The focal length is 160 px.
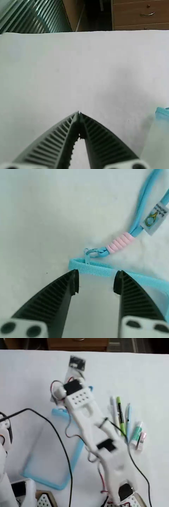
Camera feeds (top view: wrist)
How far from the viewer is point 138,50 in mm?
421

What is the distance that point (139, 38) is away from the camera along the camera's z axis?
0.449 metres

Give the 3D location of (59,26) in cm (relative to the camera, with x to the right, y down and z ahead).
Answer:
(-16.7, -39.6, 109.3)

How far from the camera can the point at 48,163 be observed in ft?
0.268

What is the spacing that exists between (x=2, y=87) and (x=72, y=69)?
0.638ft

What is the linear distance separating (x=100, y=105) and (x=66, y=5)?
986 millimetres

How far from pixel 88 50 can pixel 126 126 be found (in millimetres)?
246

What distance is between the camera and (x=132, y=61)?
0.403 metres

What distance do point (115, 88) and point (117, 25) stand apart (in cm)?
104.6

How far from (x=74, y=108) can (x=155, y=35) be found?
30.5cm

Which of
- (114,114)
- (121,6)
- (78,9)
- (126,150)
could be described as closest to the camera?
(126,150)

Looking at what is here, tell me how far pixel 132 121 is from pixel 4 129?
275mm

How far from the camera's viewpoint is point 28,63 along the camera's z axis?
470 mm

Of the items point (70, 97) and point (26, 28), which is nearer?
point (70, 97)

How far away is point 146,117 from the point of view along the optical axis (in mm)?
311

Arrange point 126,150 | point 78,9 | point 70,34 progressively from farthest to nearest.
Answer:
point 78,9 > point 70,34 > point 126,150

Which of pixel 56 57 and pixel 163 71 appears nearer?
pixel 163 71

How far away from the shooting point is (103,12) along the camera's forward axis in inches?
70.61

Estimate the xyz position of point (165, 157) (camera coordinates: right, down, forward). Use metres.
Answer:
(0.136, 0.122, 0.265)

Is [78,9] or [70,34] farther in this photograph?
[78,9]

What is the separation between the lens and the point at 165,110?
303 mm

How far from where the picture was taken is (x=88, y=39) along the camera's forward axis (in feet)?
1.595

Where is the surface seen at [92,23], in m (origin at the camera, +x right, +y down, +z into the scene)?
(0.084, -0.646, 1.692)
